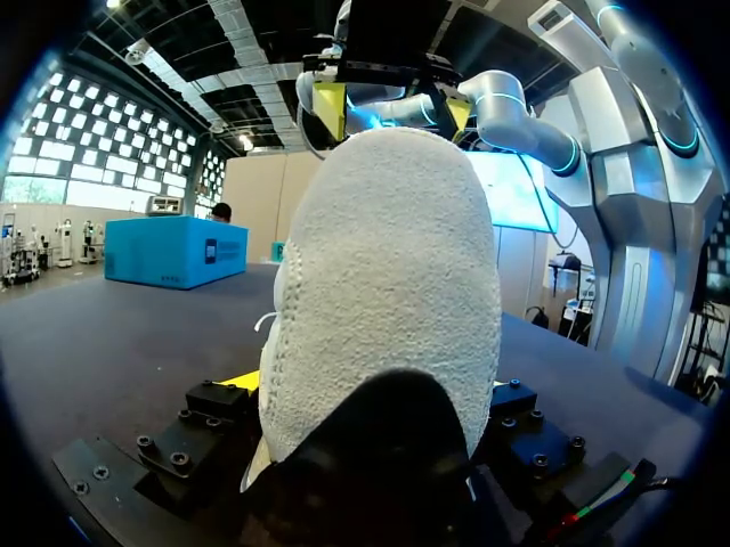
Operator: Is the spot at (x=335, y=181) nearer than 14 centimeters to the camera or not? Yes or no?
Robot: Yes.
Operator: Say the depth of the spot at (x=228, y=253).
Robot: 56.9 centimeters.
Operator: Is the spot at (x=178, y=173) farther from the camera than the spot at (x=160, y=253), or is it the other way around?
Robot: The spot at (x=178, y=173).
Operator: Has the spot at (x=528, y=237) got more than 300 centimeters of space between it and the camera? Yes or no?
Robot: No.
Operator: What's the camera depth reading for the spot at (x=191, y=413)?
Robot: 6.4 centimeters.
Operator: How far into the scene is the spot at (x=177, y=225), counting from the camera?
Robot: 34.8 centimeters.
Operator: Q: distance between the spot at (x=528, y=237) and the spot at (x=335, y=181)?
Robot: 283.5 centimeters.
